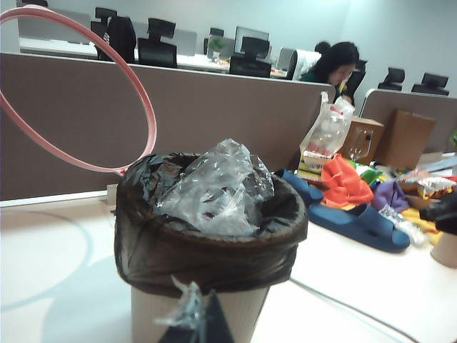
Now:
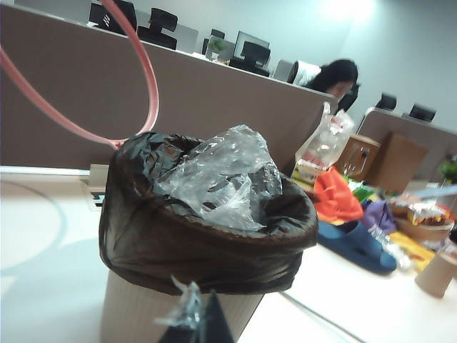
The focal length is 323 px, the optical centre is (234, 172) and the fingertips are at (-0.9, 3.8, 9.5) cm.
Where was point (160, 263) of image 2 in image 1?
[167, 273]
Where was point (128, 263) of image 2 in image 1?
[142, 276]
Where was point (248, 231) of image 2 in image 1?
[239, 237]
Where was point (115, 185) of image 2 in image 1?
[122, 210]
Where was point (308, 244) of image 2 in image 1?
[297, 239]
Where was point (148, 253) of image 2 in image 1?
[157, 266]
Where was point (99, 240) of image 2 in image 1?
[115, 259]
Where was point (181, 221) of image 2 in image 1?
[179, 236]
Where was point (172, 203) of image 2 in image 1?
[170, 221]
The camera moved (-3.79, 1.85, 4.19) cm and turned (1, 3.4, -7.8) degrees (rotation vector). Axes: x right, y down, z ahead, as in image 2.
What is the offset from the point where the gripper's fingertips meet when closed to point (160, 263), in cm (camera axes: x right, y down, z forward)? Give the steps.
Match in image 1: (167, 273)
Lens distortion: small
Without the rotation = (167, 273) rotated by (-1, -3.4, 7.8) degrees = (133, 269)
Disparity in x = 133 - 160 = -27 px
Pixels from centre = 133 - 234 = -101 px
Depth = (focal length * move right - pixels from centre * move ahead) / disparity = (323 * (-3.79) - (-101) * 4.19) / (-27) = (-1224.17 - (-423.19)) / (-27) = -800.98 / (-27) = 29.7 cm
Right of the camera = (x - centre x) * depth / focal length = (160 - 234) * 29.7 / 323 = -6.8 cm
Down from the camera = (y - centre y) * depth / focal length = (263 - 172) * 29.7 / 323 = 8.4 cm
From the fingertips = (right, down, depth) - fingertips = (-6.8, 8.4, 29.7) - (-0.9, 3.8, 9.5) = (-5.9, 4.6, 20.2) cm
Would closing now pinch that exact spot? no
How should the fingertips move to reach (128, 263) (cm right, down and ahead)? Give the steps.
Match in image 1: (142, 276)
Lens distortion: small
Without the rotation = (142, 276) rotated by (-1, -3.4, 7.8) degrees = (106, 269)
Disparity in x = 106 - 128 = -22 px
Pixels from centre = 106 - 234 = -128 px
Depth = (focal length * move right - pixels from centre * move ahead) / disparity = (323 * (-3.79) - (-128) * 4.19) / (-22) = (-1224.17 - (-536.32)) / (-22) = -687.85 / (-22) = 31.3 cm
Right of the camera = (x - centre x) * depth / focal length = (128 - 234) * 31.3 / 323 = -10.3 cm
Down from the camera = (y - centre y) * depth / focal length = (263 - 172) * 31.3 / 323 = 8.8 cm
From the fingertips = (right, down, depth) - fingertips = (-10.3, 8.8, 31.3) - (-0.9, 3.8, 9.5) = (-9.4, 5.0, 21.8) cm
Would closing now pinch that exact spot? no
